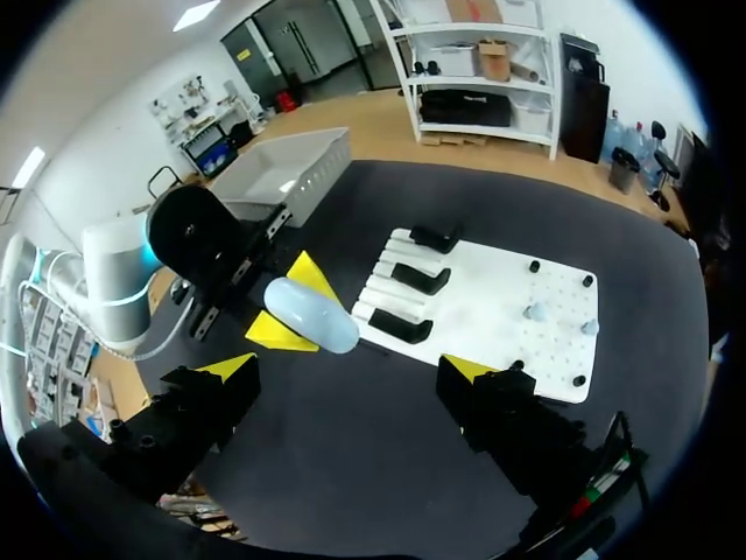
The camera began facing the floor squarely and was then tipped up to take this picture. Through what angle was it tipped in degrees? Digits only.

35

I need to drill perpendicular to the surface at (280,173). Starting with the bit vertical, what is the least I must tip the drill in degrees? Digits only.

3

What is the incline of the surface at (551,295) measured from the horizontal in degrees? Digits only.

1

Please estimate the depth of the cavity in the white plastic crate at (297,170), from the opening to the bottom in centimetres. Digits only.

7.6

